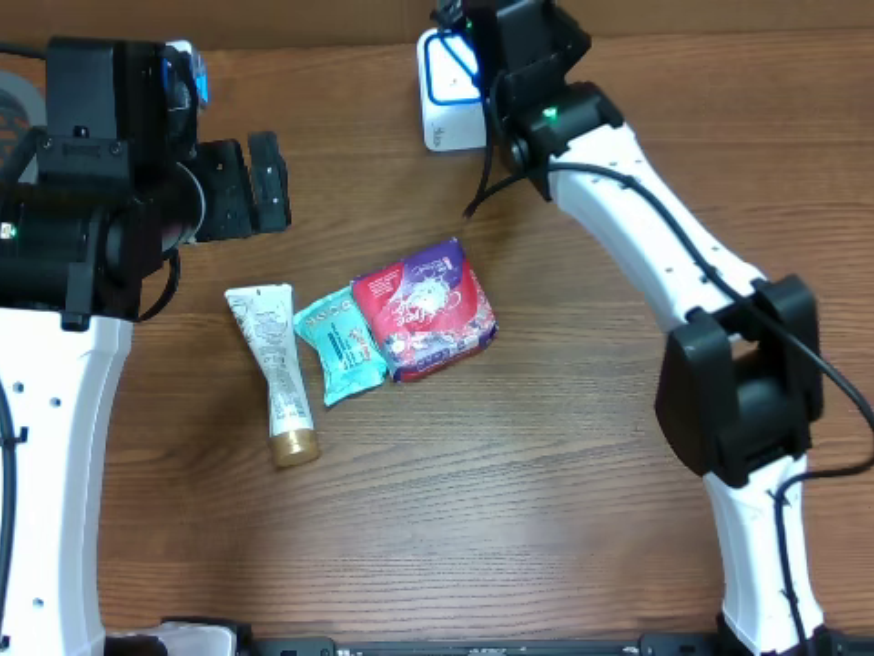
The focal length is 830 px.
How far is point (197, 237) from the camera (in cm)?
57.0
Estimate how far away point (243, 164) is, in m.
0.56
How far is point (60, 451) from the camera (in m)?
0.39
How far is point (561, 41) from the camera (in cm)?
75.6
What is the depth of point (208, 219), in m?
0.56
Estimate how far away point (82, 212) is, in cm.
39.0
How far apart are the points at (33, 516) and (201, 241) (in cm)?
24.0
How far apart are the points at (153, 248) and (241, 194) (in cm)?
13.0
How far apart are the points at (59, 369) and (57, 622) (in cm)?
11.7
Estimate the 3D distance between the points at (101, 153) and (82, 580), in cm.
21.6
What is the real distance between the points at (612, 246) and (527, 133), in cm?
11.2
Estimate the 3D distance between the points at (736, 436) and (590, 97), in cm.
27.4
